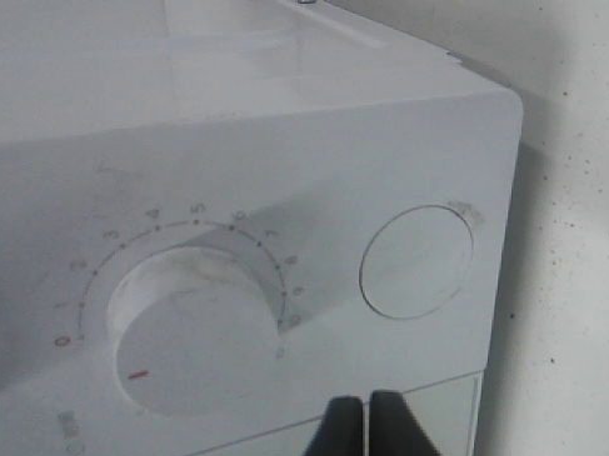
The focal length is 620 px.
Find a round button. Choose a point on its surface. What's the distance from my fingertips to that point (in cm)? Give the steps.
Where the fingertips would meet: pixel (353, 439), depth ~ 12.0 cm
Round button: pixel (415, 261), depth ~ 16.3 cm
Forward = object depth - fingertip depth = 16.3 - 12.0 = 4.3 cm
Right of the fingertips ~ 1.6 cm
Down from the fingertips ~ -3.5 cm
Total distance = sqrt(forward**2 + right**2 + down**2) = sqrt(4.3**2 + 1.6**2 + (-3.5)**2) = 5.8 cm
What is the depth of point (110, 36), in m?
0.186
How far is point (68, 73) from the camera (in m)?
0.152
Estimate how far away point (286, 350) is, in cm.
16.3
